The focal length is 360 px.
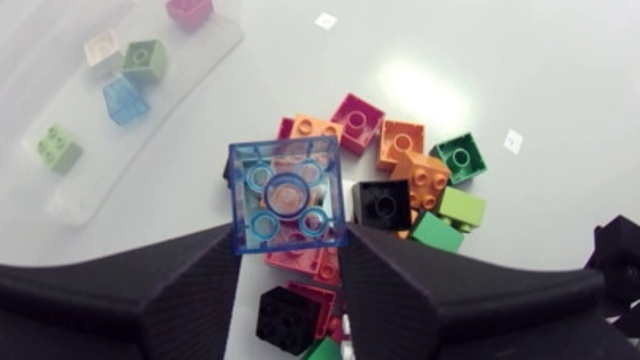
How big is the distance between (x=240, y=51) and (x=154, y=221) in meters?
0.159

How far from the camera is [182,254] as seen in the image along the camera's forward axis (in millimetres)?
70

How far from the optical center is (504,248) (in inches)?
9.79

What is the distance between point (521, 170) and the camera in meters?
0.264

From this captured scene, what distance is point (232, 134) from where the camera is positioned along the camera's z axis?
270mm

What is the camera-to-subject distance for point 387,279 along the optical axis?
6.8cm

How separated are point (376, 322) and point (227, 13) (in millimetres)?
246

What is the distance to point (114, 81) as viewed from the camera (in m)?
0.183

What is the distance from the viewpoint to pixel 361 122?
25.4 centimetres

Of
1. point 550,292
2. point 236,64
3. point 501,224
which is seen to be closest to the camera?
point 550,292

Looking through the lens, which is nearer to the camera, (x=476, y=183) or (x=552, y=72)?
(x=476, y=183)

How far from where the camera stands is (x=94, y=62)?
0.515ft

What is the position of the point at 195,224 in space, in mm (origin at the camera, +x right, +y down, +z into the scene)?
(-91, 34, 252)

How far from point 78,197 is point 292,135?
0.163 metres

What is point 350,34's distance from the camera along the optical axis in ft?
0.970

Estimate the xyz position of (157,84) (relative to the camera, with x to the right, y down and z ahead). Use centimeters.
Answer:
(-11.4, -6.5, 22.8)

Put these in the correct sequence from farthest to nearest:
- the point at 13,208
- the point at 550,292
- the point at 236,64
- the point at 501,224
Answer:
the point at 236,64, the point at 501,224, the point at 13,208, the point at 550,292

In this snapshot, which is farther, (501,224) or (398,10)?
(398,10)

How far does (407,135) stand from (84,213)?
25.5cm

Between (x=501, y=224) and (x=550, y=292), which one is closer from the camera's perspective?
(x=550, y=292)

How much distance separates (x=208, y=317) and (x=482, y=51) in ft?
1.041

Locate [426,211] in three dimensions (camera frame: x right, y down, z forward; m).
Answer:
(0.070, 0.022, 0.227)

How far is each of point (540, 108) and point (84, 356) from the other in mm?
347
